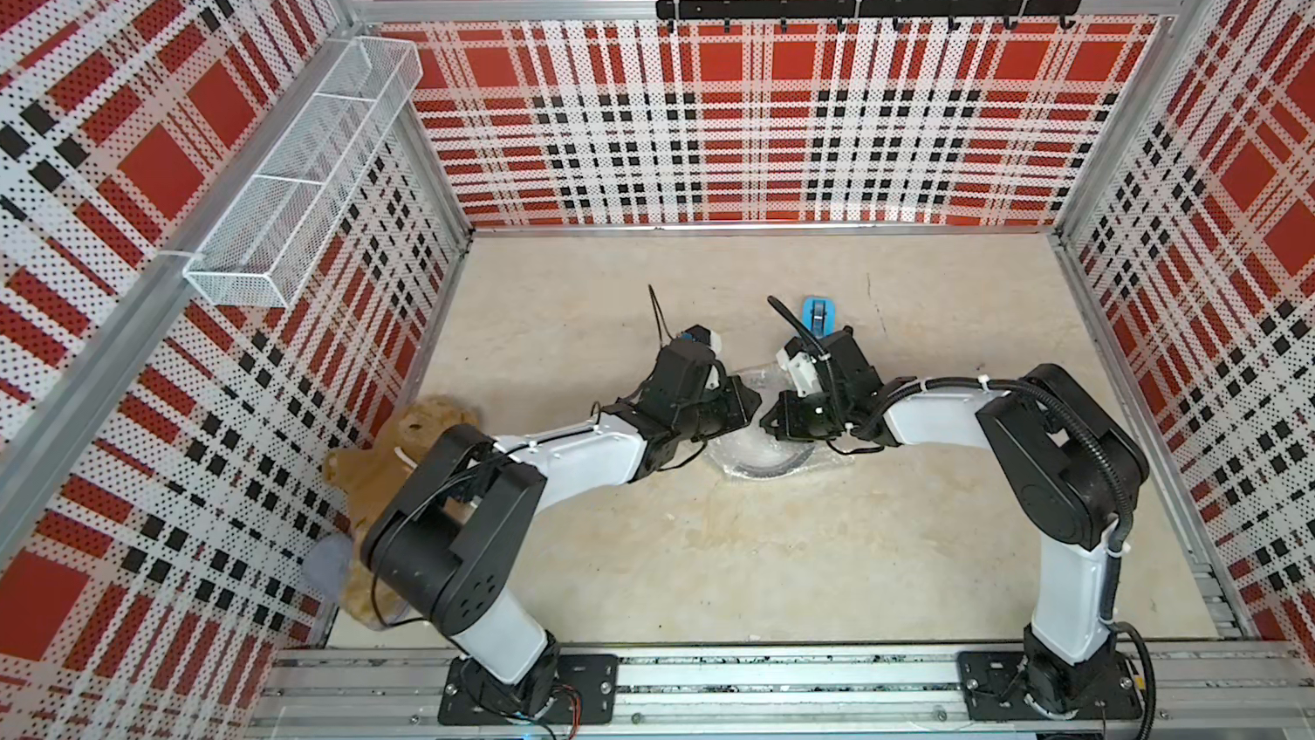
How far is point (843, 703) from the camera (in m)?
0.744
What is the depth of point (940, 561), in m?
0.854
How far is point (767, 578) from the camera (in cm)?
83.5
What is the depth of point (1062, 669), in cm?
64.6
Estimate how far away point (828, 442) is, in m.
0.863
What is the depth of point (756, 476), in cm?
89.5
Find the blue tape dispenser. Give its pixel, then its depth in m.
(818, 315), 1.046 m
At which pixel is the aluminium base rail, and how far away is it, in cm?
(757, 713), 74.6 cm
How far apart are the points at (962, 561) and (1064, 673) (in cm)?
20.9
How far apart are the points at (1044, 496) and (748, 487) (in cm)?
46.7
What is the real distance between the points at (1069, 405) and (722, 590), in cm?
50.7
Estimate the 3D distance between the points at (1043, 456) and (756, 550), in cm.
45.6
